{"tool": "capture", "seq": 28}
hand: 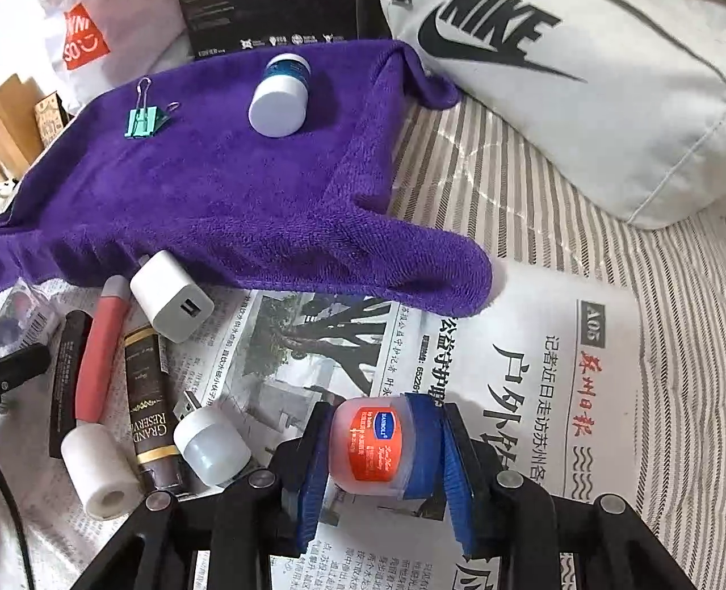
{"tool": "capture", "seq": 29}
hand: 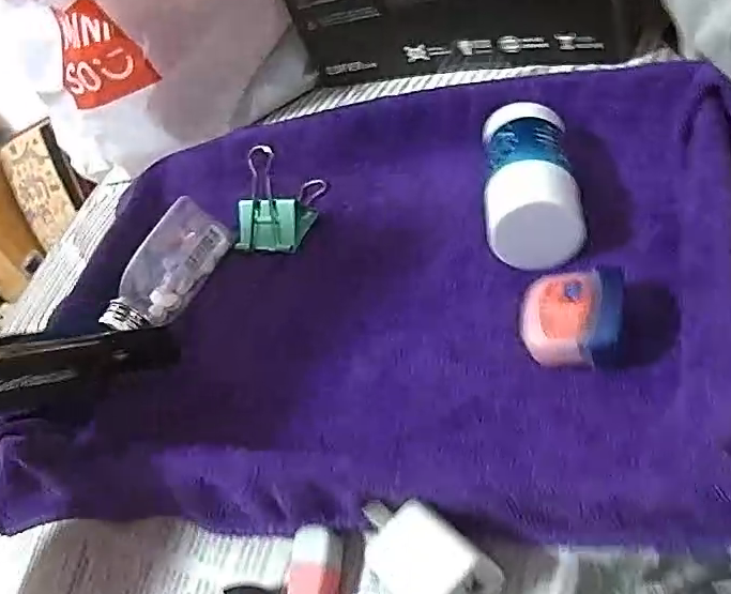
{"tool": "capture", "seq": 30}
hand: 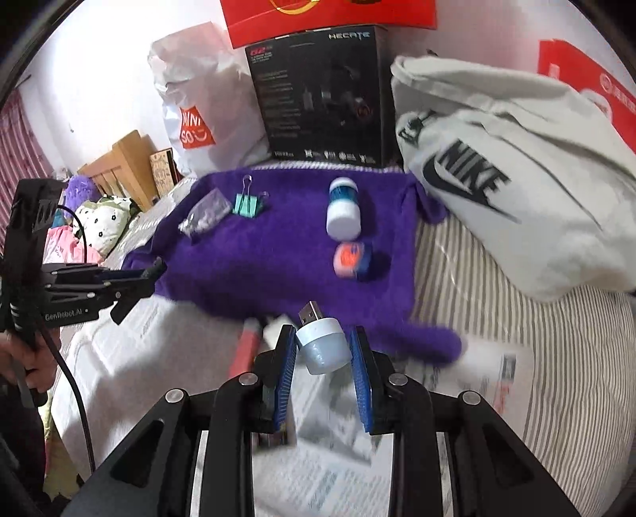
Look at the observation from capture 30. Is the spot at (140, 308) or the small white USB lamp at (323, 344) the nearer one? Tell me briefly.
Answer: The nearer one is the small white USB lamp at (323, 344).
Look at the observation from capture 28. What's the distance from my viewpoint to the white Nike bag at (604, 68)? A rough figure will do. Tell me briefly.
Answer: The camera is 116 mm from the white Nike bag at (604, 68).
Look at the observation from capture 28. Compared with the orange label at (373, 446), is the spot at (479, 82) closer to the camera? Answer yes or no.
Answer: no
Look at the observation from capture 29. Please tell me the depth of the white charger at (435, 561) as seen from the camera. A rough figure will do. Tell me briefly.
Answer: Its depth is about 170 mm.
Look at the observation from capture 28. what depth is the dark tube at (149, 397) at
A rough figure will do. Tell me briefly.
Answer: 121 mm or so.
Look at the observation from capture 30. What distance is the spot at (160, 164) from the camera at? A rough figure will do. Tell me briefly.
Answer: About 676 mm.
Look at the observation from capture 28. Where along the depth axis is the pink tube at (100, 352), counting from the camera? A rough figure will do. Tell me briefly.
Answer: Roughly 132 mm from the viewpoint.
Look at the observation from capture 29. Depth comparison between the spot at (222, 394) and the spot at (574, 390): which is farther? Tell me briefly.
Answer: The spot at (222, 394) is further.
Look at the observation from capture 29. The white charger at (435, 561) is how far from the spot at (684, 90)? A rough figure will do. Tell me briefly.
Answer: Straight line: 218 mm.
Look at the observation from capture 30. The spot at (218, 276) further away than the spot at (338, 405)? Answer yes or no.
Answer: yes
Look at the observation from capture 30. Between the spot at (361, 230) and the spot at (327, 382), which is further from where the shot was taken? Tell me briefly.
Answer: The more distant is the spot at (361, 230).
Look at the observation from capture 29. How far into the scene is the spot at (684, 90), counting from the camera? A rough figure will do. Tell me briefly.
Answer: Somewhere near 253 mm.
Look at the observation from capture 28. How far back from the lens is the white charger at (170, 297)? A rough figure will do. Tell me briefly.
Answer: 125 mm, roughly.
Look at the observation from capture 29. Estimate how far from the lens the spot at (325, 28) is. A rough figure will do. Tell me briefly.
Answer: 421 mm from the camera.
